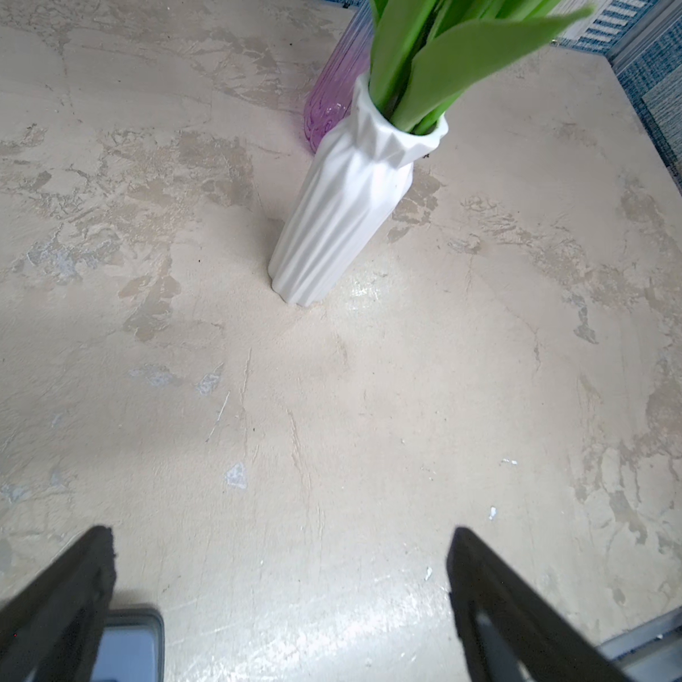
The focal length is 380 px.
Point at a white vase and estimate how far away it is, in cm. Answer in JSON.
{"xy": [357, 181], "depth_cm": 21.3}
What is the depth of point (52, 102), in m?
0.35
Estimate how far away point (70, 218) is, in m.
0.32
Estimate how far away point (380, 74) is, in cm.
17.1
